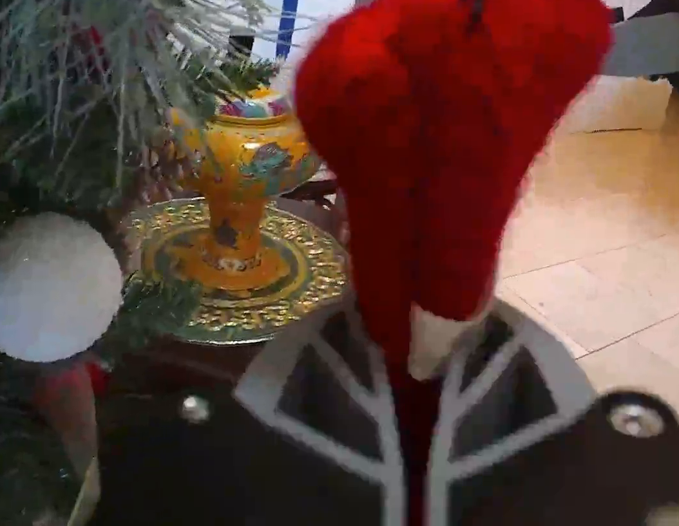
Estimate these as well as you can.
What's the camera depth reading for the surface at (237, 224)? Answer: approximately 59.7 centimetres
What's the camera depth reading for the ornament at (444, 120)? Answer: approximately 8.2 centimetres
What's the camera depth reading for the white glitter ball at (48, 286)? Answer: approximately 28.5 centimetres
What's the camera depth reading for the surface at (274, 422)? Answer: approximately 8.6 centimetres
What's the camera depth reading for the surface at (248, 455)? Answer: approximately 8.1 centimetres
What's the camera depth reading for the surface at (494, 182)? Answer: approximately 8.5 centimetres
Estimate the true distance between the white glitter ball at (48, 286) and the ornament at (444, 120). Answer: approximately 25.0 centimetres
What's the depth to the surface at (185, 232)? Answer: approximately 67.4 centimetres
